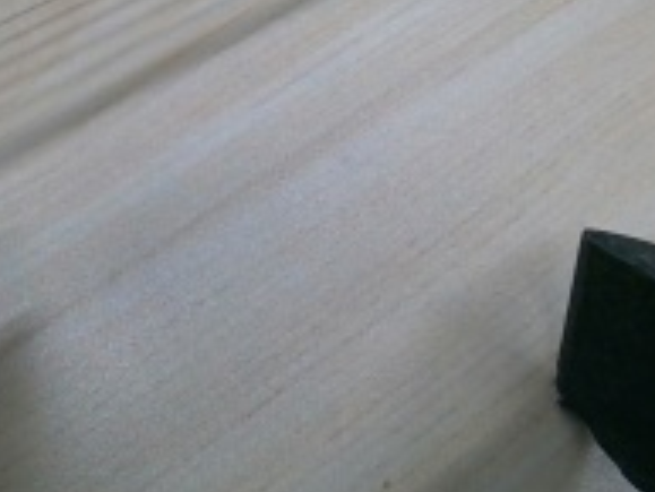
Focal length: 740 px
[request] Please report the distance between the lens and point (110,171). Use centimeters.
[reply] 11.6 cm
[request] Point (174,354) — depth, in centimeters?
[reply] 10.5 cm
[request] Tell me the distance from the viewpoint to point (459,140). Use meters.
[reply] 0.128 m
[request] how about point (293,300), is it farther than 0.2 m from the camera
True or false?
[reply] false
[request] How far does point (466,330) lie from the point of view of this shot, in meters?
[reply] 0.113 m
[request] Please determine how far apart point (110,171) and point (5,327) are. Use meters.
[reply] 0.030 m
